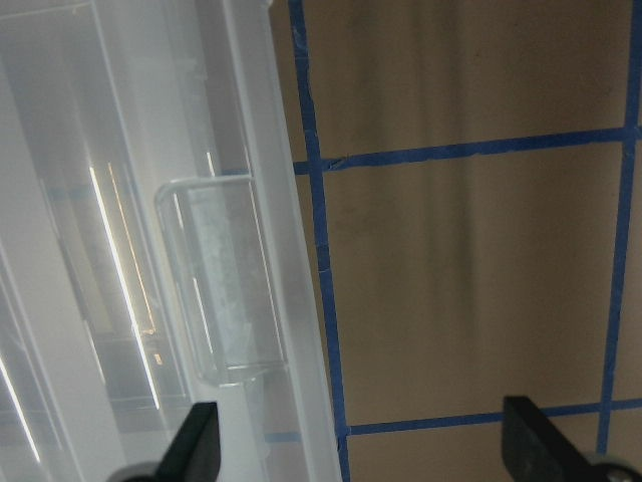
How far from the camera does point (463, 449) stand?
43.1 cm

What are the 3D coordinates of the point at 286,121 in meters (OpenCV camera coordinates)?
(-0.027, -0.088, 0.343)

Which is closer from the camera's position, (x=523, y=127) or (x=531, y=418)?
(x=531, y=418)

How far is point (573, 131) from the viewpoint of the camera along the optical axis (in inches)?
13.65

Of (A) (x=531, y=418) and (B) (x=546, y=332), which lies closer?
(A) (x=531, y=418)

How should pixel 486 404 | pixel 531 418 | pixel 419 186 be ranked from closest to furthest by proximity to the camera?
pixel 531 418, pixel 419 186, pixel 486 404

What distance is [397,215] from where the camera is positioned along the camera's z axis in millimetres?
365

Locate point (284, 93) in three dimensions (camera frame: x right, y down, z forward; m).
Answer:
(-0.028, -0.107, 0.339)

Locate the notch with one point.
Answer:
(216, 281)

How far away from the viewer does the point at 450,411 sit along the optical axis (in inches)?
16.47

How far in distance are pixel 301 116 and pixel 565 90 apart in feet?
0.633

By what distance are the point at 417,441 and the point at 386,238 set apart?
0.197 meters

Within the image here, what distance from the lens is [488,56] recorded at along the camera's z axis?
33.2 cm

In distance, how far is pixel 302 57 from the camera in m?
0.331

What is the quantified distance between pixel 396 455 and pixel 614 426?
0.200 meters

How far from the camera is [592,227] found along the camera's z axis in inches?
14.50

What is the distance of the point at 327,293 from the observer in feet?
1.260

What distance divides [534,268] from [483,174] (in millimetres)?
91
